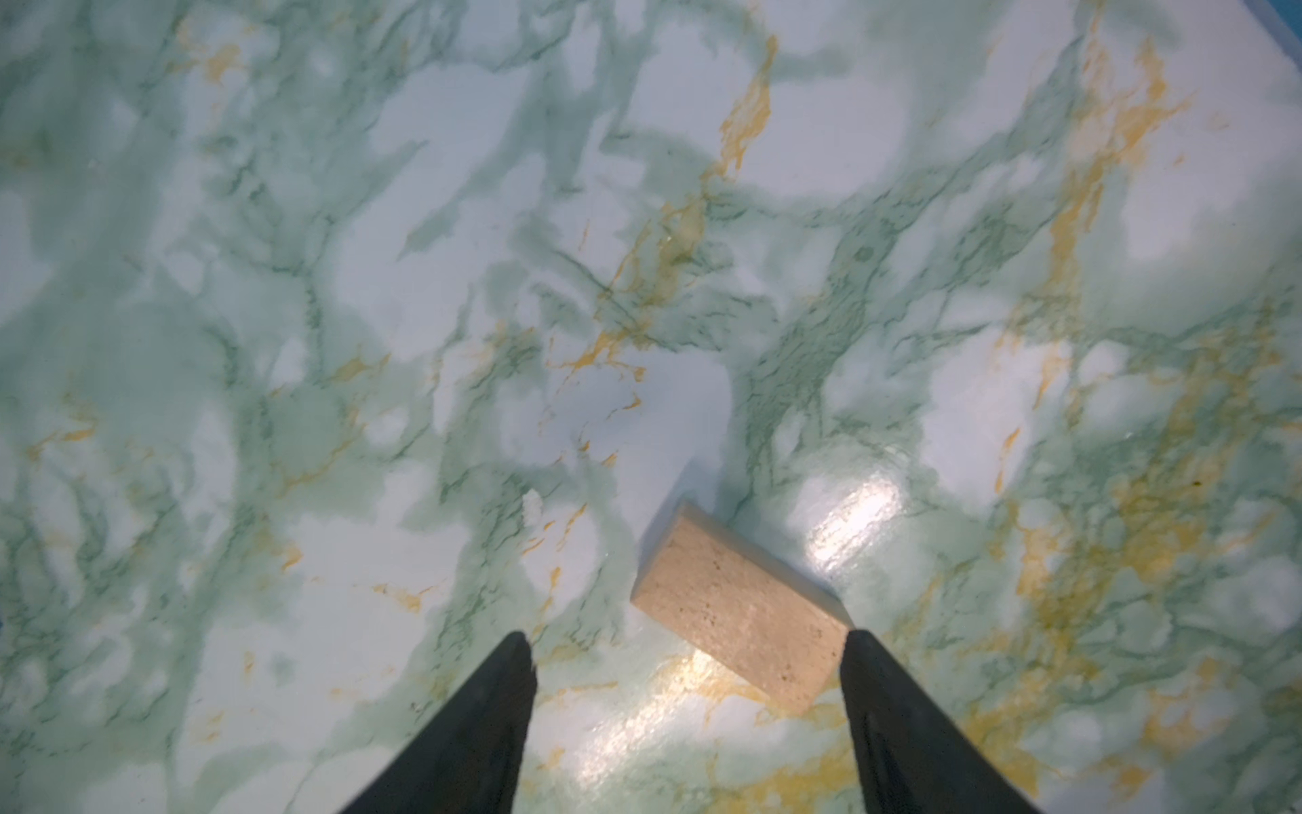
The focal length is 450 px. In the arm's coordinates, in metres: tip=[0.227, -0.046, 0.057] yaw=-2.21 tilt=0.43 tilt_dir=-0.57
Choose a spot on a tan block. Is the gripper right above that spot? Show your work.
Tan block: at (716, 589)
Spot straight below the gripper: (682, 586)
Error right in the image: about 0.010 m
Error up in the image: about 0.000 m
Image right, in the arm's axes = (cos(yaw), sin(yaw)) = (cos(-2.21), sin(-2.21)) = (-0.597, -0.803)
Image up, in the arm's axes = (-sin(yaw), cos(yaw)) = (0.803, -0.597)
Move = error right * image right + error up * image up = 0.010 * (-0.597, -0.803) + 0.000 * (0.803, -0.597) = (-0.006, -0.008) m
Goal = tip + move = (0.227, -0.046) + (-0.006, -0.008) = (0.221, -0.054) m
Distance to move = sqrt((-0.006)^2 + (-0.008)^2) = 0.010 m
Lined up (within 0.02 m)? 0.010 < 0.02, so yes
